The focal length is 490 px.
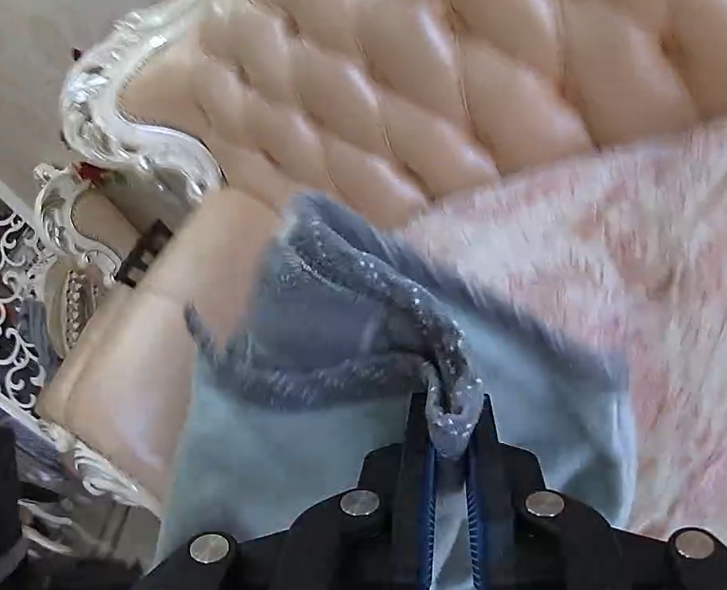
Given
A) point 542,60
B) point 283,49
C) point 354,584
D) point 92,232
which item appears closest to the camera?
point 354,584

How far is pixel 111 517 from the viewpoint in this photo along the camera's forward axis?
177.6 cm

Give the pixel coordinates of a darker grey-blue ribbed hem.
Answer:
(373,319)

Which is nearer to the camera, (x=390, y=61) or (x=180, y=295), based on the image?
(x=390, y=61)

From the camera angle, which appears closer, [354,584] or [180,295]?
[354,584]

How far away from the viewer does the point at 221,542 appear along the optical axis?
71 mm

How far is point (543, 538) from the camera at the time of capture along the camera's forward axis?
0.069 meters

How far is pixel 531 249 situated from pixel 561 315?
0.096 metres

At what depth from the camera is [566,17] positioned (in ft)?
1.309

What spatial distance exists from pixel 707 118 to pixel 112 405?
0.821 m

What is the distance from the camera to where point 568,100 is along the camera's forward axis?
466 millimetres

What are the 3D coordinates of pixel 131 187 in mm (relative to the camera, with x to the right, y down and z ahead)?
(-625, -269, 1155)

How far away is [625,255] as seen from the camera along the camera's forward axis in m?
0.330

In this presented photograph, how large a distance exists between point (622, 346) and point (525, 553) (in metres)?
0.263

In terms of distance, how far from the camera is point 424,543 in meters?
0.072

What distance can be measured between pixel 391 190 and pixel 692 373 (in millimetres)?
503

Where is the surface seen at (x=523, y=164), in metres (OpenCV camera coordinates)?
(0.190, -0.158, 0.548)

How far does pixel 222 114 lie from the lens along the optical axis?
0.743 m
